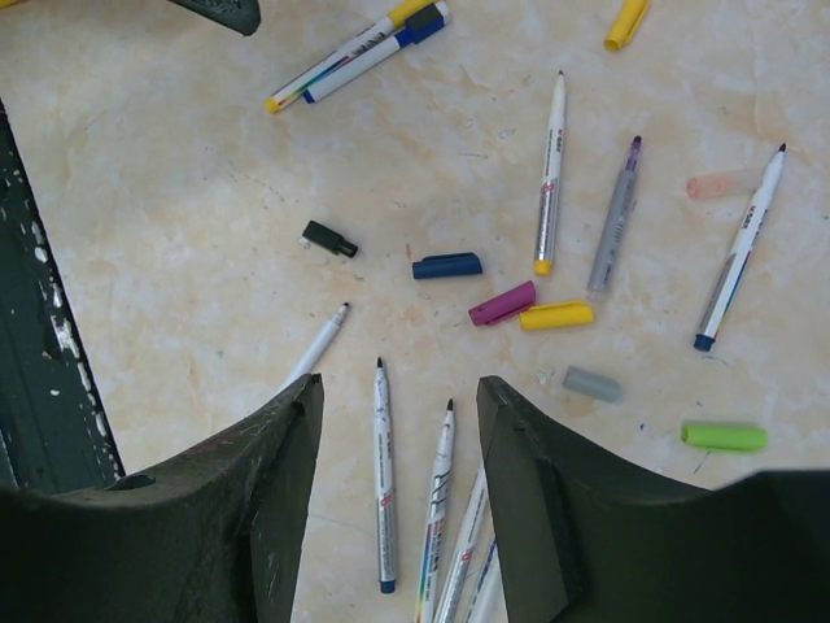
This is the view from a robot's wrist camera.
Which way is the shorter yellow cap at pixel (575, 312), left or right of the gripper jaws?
right
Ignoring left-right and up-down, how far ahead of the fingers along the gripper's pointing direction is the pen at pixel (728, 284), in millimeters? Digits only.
119
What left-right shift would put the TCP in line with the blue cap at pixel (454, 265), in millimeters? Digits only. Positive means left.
-28
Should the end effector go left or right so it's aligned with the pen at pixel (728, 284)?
right
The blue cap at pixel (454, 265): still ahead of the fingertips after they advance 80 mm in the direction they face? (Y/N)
Y
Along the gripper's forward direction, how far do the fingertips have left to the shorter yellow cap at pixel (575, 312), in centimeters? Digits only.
11.1
